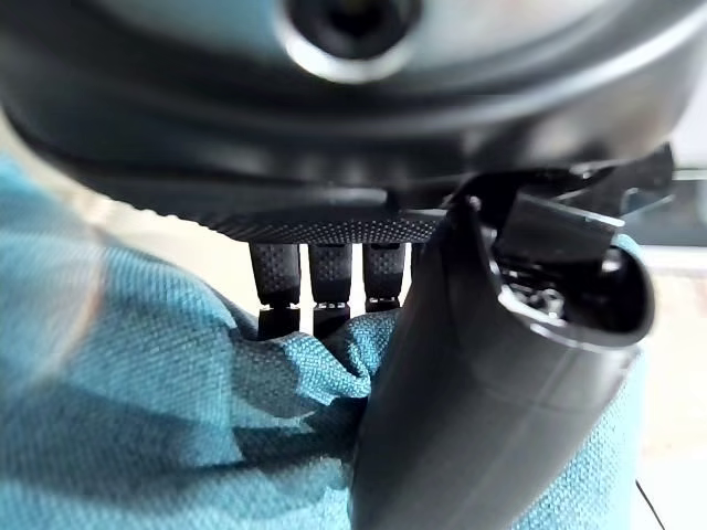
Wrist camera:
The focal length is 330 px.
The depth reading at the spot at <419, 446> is 76mm.
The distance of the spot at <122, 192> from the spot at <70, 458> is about 71mm.
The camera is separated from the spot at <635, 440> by 120mm.
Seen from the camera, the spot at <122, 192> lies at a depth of 64mm.
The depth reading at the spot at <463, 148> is 57mm.
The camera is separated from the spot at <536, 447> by 65mm.
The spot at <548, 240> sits 65mm from the camera.
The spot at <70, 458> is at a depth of 84mm.
